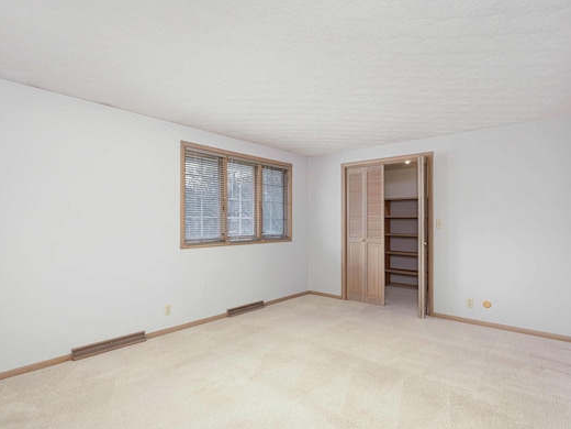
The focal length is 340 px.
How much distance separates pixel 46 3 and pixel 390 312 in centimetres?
463

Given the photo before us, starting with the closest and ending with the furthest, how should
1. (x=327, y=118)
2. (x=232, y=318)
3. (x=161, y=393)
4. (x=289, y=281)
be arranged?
(x=161, y=393)
(x=327, y=118)
(x=232, y=318)
(x=289, y=281)

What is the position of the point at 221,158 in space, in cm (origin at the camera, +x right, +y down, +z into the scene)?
(-86, -74, 453)

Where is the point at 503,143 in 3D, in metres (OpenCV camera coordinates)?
(2.58, -0.84, 4.01)

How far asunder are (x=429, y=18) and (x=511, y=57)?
869mm

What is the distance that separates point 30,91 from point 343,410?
354 centimetres

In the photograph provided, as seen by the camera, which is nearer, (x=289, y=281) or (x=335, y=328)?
(x=335, y=328)

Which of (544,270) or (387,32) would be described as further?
(544,270)

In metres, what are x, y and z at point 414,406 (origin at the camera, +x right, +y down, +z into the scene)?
(0.89, 1.32, 2.32)

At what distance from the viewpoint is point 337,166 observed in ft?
18.2

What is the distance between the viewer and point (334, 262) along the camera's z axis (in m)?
5.61

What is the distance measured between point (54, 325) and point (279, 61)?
2954 millimetres

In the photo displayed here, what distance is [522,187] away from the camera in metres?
3.89

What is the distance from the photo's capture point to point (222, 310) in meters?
4.46

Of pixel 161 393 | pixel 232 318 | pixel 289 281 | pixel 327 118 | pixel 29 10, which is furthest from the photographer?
pixel 289 281

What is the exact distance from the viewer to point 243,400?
7.85 feet

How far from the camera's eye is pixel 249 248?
4.88 meters

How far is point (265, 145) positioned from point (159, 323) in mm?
2798

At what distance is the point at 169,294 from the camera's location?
3.91 meters

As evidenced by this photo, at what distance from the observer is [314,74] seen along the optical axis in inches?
103

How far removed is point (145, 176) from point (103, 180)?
441mm

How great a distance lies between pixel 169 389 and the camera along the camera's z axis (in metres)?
2.56
